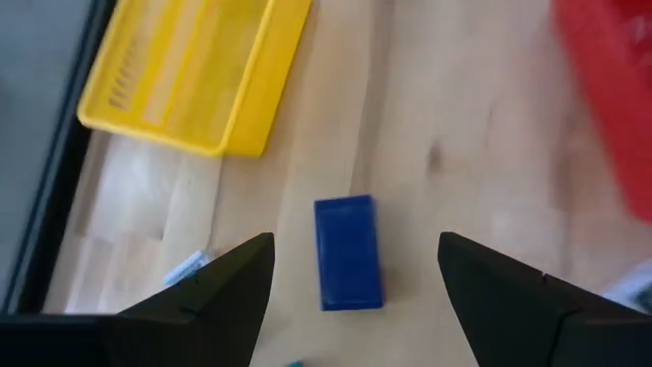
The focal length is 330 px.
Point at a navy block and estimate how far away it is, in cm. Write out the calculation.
Pixel: (347, 253)
Edge pixels: (345, 197), (353, 310)
Span in the image = sqrt((353 - 345)^2 + (310 - 197)^2) = 113 px
True span: about 5.9 cm
Depth = focal length * true span / span in the image = 330 * 5.9 / 113 = 17.2 cm
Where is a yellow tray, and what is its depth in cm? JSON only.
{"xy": [194, 70], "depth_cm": 24.3}
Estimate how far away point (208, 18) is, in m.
0.25
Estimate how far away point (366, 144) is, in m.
0.20
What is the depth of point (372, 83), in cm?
20.3
